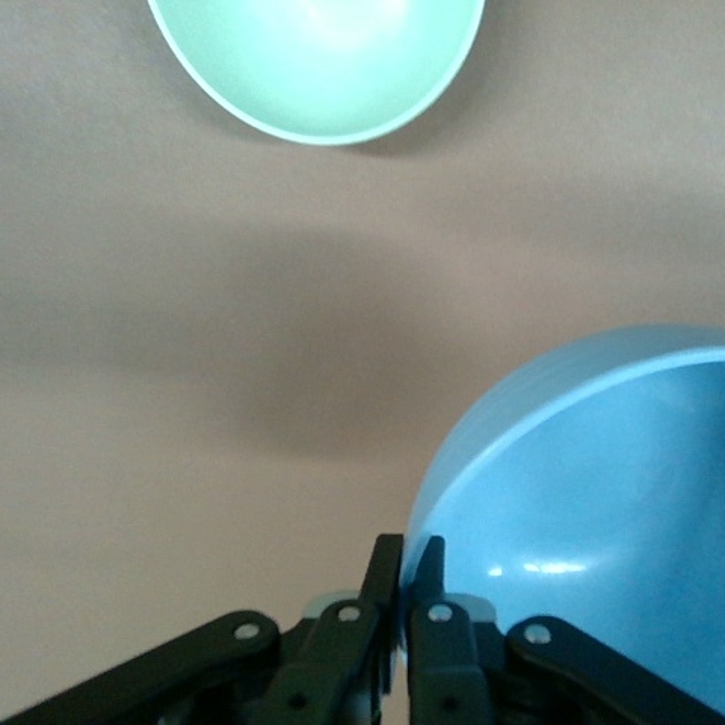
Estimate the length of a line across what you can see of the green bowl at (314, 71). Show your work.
Real size ≈ 10.8 cm
Opposite edges: (189, 72), (455, 72)
Size in pixels = 455 - 189 = 266 px
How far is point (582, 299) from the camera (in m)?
0.342
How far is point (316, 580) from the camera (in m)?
0.404
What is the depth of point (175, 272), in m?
0.320
